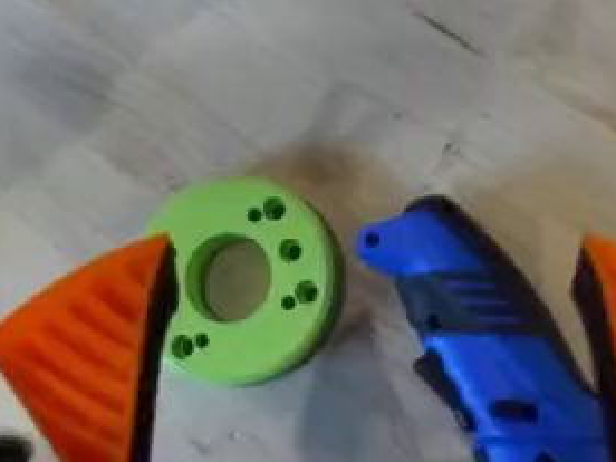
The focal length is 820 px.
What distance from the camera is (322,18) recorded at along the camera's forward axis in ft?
1.203

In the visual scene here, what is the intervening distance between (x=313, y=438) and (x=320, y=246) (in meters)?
0.076

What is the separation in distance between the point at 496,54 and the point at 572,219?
0.078 m

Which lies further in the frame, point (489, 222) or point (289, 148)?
point (289, 148)

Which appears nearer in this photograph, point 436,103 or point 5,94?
point 436,103

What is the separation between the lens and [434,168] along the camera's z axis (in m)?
0.334

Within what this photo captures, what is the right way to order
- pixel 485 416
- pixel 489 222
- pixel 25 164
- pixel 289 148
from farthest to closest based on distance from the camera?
pixel 25 164 → pixel 289 148 → pixel 489 222 → pixel 485 416

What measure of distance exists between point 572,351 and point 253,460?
132 millimetres

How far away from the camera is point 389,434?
0.314 m

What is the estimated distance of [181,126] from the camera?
37.4cm

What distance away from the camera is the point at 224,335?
1.063 feet

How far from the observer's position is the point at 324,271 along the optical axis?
1.046 feet

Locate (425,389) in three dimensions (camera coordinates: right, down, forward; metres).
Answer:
(0.046, 0.062, 0.314)

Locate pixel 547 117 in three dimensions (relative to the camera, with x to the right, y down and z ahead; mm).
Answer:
(97, -46, 326)

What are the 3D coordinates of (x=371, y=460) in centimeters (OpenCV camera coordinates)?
(2.5, 8.9, 31.4)

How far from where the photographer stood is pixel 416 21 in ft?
1.159

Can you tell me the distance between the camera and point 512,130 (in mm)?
329

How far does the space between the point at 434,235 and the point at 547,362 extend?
61 mm

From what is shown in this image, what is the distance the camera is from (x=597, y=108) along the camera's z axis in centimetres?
32.1

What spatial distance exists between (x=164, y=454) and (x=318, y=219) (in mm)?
116

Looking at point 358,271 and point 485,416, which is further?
point 358,271

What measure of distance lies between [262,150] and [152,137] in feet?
0.178

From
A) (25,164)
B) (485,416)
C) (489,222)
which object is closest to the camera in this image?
(485,416)
